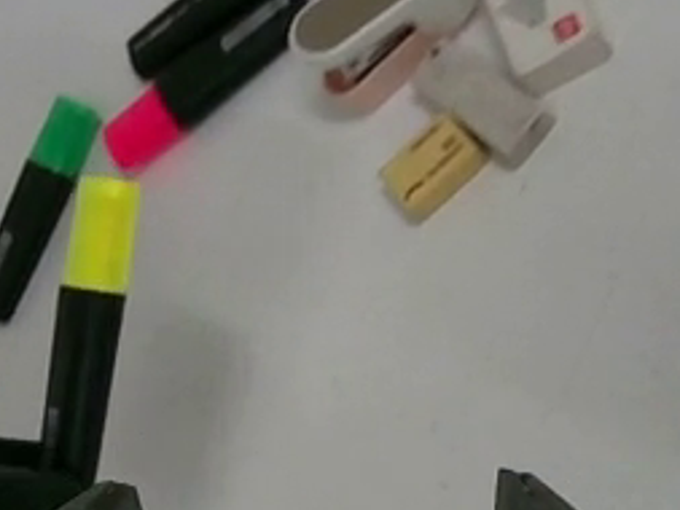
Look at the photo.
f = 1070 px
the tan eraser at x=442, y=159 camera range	0.362 meters
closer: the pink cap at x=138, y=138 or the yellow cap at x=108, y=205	the yellow cap
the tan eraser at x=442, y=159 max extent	0.034 meters
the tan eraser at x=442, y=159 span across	0.024 meters
